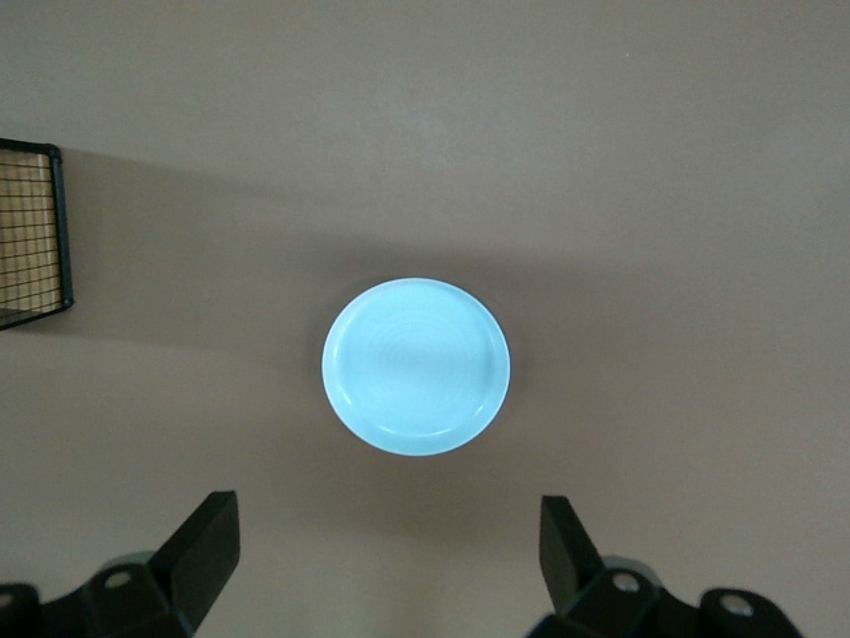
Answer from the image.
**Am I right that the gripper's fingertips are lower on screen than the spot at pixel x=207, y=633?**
no

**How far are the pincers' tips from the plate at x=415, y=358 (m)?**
0.350 meters

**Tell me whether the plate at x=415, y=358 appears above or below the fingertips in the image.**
above

